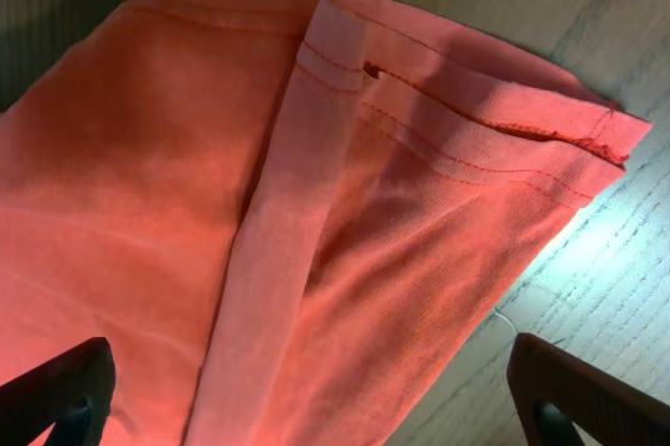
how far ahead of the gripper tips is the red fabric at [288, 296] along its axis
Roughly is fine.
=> 7 centimetres.
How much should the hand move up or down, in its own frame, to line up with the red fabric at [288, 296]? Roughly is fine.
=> Down: 3 centimetres.
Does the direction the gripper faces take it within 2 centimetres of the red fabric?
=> Nope.
